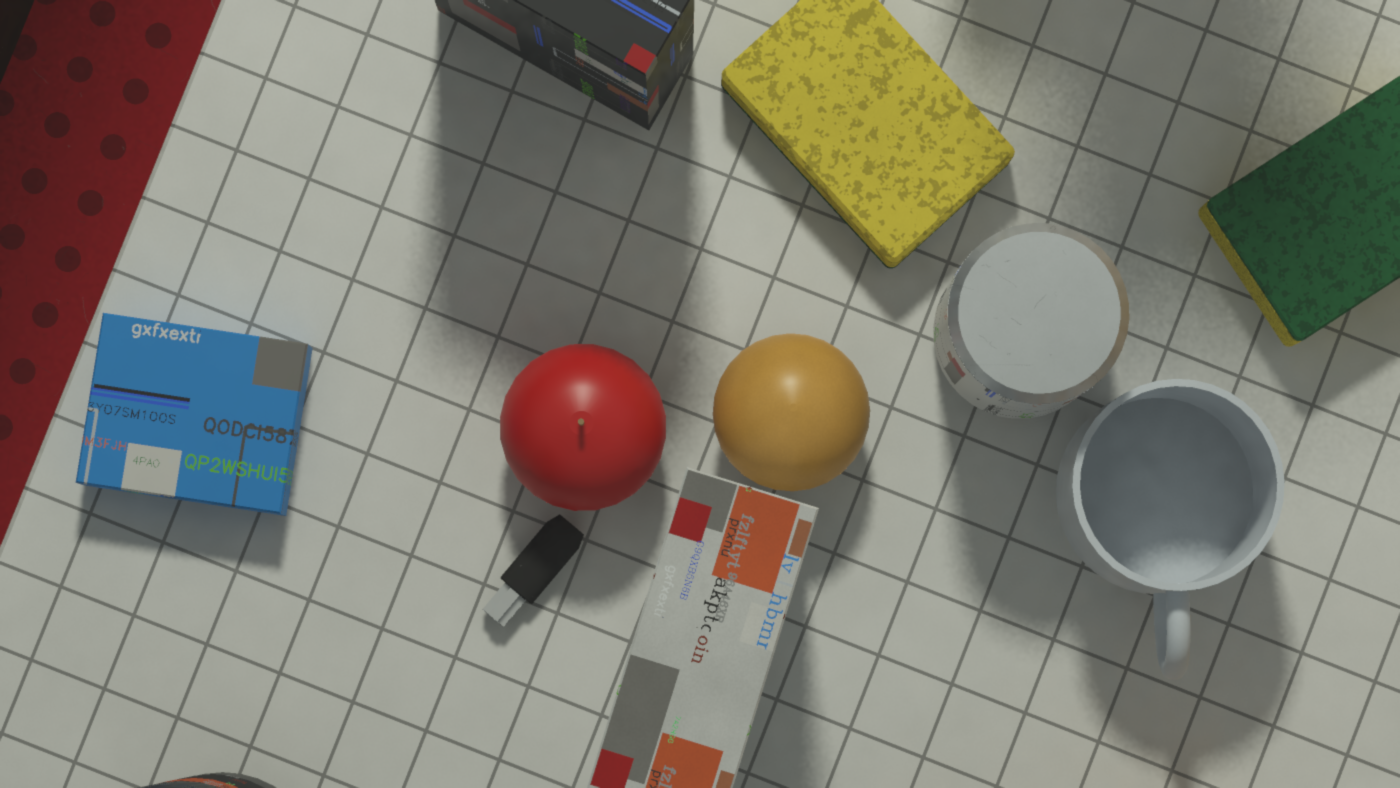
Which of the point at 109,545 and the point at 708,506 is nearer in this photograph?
the point at 708,506

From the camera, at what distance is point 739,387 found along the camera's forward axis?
1.826m

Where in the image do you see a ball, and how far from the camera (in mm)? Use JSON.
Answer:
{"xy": [791, 412], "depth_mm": 1815}

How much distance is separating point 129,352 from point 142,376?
1.2 centimetres

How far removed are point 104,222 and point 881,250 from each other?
94.6 centimetres

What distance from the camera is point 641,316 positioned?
1884 millimetres

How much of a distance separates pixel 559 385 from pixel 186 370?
0.534 ft

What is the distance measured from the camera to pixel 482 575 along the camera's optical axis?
6.157 ft

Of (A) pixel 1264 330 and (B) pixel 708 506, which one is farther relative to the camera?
(A) pixel 1264 330

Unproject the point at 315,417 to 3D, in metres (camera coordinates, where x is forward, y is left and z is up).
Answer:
(1.881, 0.165, -0.010)

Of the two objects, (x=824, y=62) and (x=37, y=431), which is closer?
(x=824, y=62)

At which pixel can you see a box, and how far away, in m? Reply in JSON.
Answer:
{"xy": [194, 414], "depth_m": 1.853}

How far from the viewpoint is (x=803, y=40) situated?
1.861 meters

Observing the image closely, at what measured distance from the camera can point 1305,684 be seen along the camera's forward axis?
6.152 feet

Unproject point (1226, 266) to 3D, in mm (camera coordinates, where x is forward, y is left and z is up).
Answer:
(1887, -227, 55)

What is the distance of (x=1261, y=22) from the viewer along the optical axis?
189.4 cm

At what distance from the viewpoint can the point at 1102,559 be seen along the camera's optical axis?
1.804m

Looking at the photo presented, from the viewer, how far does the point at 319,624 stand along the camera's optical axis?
187.5cm

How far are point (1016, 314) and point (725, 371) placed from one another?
0.454 feet
